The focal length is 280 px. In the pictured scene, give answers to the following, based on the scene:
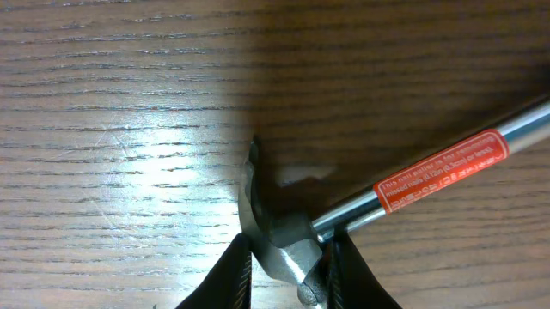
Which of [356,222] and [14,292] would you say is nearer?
[356,222]

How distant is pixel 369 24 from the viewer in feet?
0.23

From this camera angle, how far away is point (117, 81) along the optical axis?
0.253ft

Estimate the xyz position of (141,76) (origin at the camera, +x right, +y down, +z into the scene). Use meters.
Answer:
(-0.036, -0.021, 0.077)

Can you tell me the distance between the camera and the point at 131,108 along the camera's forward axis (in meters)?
0.08

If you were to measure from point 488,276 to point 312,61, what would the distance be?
109mm

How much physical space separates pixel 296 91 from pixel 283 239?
44mm

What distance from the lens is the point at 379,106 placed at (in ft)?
0.26

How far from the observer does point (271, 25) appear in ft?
0.23

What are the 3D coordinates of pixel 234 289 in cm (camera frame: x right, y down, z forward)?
(-0.8, 3.0, 6.1)

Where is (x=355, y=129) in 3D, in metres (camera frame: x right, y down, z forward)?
(0.025, -0.007, 0.083)

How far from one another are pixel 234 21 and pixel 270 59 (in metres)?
0.01

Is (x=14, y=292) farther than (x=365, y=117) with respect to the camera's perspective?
Yes

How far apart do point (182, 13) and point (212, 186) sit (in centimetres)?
5.1

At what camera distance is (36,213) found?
3.81 inches

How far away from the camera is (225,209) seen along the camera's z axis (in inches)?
3.74

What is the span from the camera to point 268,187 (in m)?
0.09

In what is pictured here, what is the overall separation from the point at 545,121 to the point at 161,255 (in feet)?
0.42

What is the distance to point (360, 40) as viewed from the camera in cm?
7.2

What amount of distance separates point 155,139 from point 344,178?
0.06 meters

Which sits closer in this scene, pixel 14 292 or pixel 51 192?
pixel 51 192
